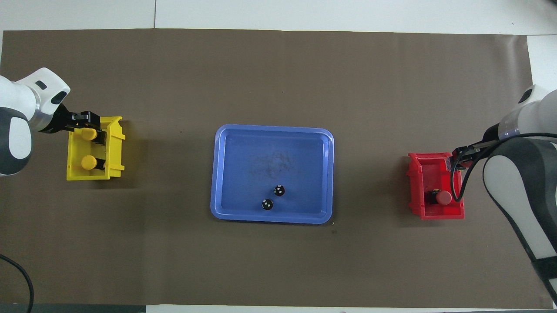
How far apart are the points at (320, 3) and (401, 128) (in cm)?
45.3
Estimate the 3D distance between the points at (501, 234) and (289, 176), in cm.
61.8
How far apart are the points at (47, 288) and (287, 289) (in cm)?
65.4
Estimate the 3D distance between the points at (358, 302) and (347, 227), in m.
0.203
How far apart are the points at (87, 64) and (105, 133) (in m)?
0.244
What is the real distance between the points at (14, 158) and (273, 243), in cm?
59.1
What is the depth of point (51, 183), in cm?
84.7
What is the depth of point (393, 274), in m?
0.817
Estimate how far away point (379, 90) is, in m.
0.880
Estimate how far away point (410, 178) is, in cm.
83.0
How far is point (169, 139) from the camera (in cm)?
86.2
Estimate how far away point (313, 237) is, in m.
0.835
